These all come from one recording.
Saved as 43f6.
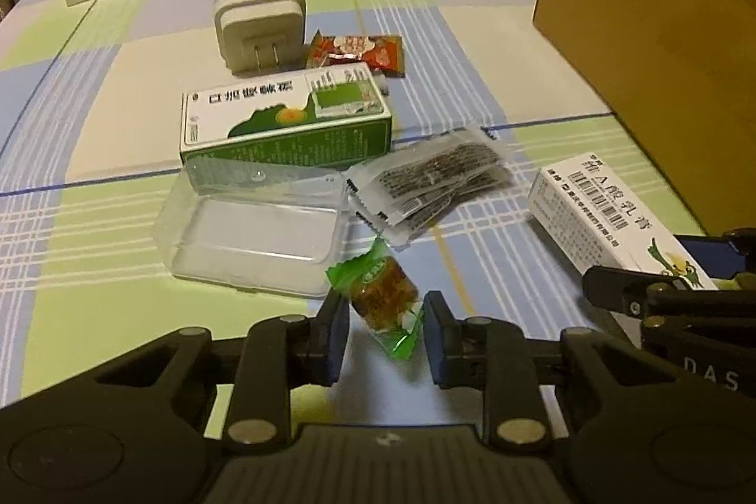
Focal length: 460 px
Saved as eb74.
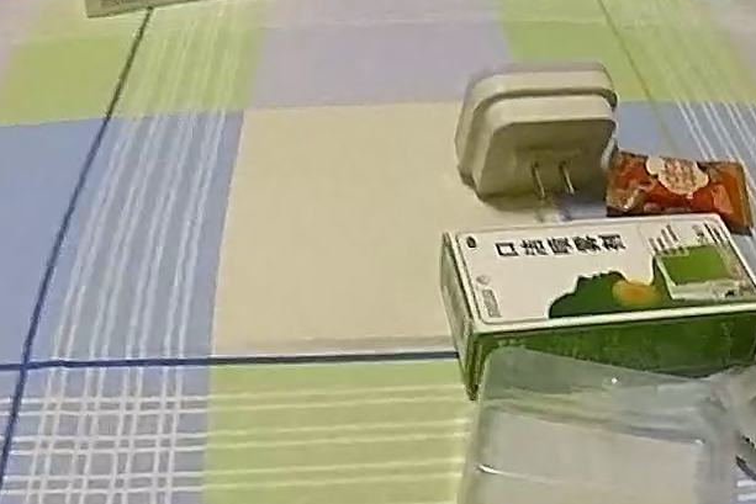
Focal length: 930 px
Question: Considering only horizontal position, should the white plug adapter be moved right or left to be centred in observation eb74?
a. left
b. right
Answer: a

